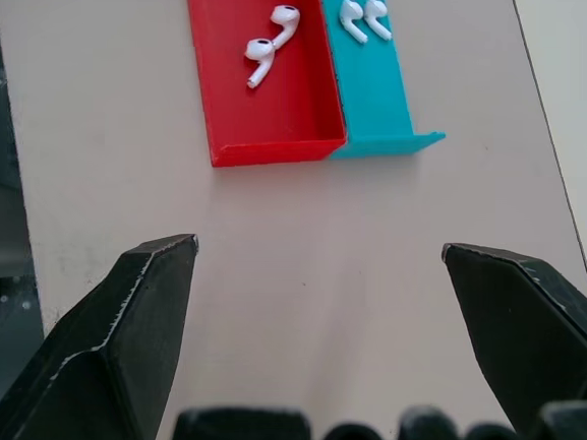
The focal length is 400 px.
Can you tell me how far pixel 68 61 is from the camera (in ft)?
0.700

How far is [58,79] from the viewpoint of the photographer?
0.210 m

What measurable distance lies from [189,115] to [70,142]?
0.063 m

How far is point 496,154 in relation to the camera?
31.6 cm

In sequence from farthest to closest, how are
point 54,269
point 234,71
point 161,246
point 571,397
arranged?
point 234,71 → point 54,269 → point 161,246 → point 571,397

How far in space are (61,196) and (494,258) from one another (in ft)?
0.640

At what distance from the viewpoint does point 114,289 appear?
6.7 centimetres

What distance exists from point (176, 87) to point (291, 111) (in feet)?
0.227

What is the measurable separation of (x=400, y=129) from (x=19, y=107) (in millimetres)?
222

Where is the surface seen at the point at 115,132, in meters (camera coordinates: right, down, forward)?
(-0.094, -0.046, 0.213)

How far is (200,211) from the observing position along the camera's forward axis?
0.219m

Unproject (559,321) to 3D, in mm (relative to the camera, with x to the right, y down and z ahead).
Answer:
(42, 16, 63)

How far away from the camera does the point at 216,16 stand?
249 millimetres

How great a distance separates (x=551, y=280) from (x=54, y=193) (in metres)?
0.208

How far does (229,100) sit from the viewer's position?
239 millimetres

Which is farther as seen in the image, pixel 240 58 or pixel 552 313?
pixel 240 58

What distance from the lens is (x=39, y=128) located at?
201 millimetres

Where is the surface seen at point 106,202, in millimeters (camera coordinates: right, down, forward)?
(-95, -9, 204)

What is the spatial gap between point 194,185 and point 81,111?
0.069 meters

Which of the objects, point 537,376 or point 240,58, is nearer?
point 537,376

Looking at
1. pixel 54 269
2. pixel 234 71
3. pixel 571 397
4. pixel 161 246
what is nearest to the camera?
pixel 571 397

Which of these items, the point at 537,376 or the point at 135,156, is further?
the point at 135,156

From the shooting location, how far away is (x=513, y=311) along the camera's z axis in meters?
0.075
